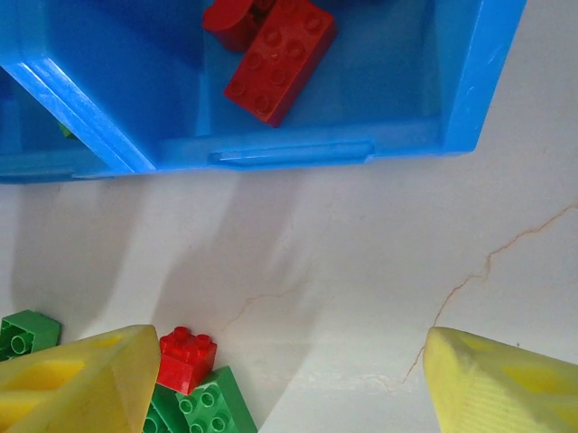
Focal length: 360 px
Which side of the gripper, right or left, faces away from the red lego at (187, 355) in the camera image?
right
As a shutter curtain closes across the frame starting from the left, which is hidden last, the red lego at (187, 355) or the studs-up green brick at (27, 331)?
the red lego
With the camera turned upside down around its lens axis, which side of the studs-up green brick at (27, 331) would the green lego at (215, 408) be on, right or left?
left
